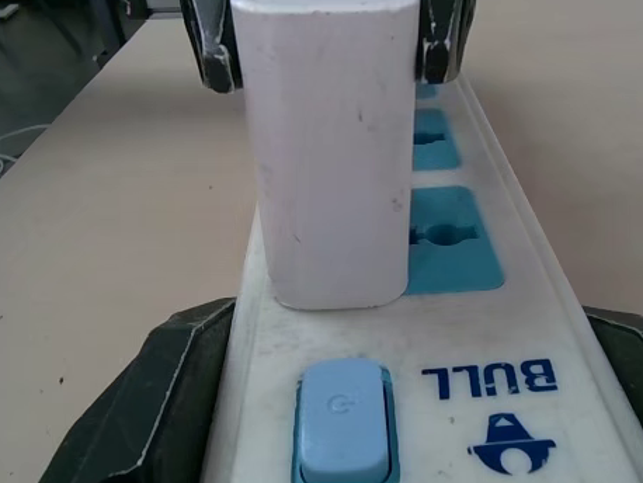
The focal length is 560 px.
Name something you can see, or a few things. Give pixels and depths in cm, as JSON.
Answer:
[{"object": "white charger", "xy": [326, 128], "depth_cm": 7.4}, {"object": "blue switch", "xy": [343, 421], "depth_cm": 6.9}, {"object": "power strip", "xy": [479, 393], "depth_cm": 7.3}]

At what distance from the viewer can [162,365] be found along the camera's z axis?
0.244ft

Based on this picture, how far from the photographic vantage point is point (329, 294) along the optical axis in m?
0.086

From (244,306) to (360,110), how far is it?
38mm

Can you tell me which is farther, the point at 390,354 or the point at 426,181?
the point at 426,181

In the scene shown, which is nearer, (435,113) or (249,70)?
(249,70)

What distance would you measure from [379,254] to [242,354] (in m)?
0.025

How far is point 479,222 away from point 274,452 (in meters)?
0.057

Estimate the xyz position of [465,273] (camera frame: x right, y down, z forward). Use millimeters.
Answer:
(24, 5, 91)

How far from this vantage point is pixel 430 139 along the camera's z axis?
0.444 ft

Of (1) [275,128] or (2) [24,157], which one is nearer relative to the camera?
(1) [275,128]

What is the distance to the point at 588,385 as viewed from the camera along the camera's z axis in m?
0.070

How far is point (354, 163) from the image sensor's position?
0.076 m

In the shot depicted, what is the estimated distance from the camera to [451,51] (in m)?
0.073

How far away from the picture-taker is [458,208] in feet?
0.348

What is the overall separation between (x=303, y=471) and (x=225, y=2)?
0.062 m

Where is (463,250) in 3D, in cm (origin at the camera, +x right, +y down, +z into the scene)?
(2.5, 0.2, 9.6)

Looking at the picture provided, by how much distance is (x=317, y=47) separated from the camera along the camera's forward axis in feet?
0.227
